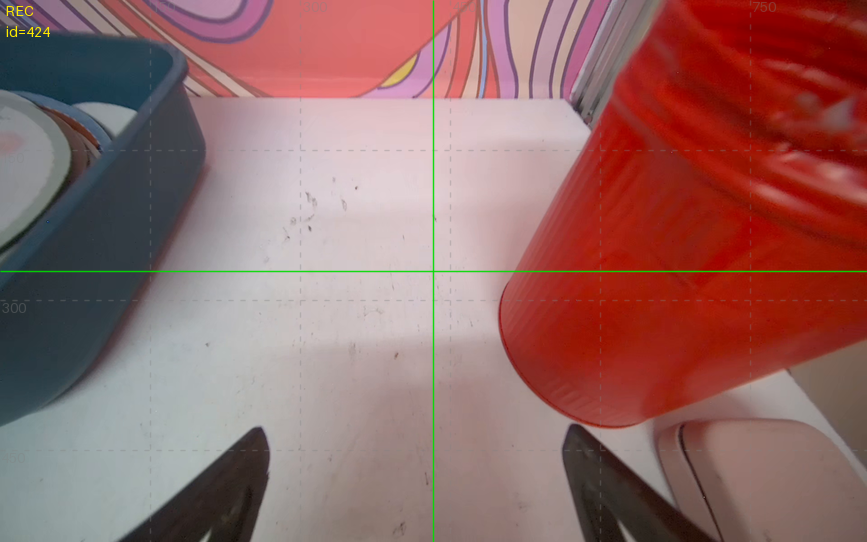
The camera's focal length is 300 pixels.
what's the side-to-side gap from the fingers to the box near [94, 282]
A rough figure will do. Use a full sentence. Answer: Compared with the fingertips, the box near [94, 282] sits off to the side by 0.16 m left.
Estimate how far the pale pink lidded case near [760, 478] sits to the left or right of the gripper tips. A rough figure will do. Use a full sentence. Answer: The sideways correction needed to align the end effector with the pale pink lidded case near [760, 478] is 0.15 m right.
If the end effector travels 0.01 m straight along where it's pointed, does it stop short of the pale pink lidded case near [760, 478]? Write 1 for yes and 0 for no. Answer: 1
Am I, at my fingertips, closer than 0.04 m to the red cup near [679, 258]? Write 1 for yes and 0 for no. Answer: 0
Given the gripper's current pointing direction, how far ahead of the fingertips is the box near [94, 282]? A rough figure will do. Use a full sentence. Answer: Projected onto the approach axis, the distance from the fingertips to the box near [94, 282] comes to 0.07 m.
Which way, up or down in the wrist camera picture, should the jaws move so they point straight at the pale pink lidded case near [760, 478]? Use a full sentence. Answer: In the camera picture, the jaws need to travel toward the pale pink lidded case near [760, 478] by going down.
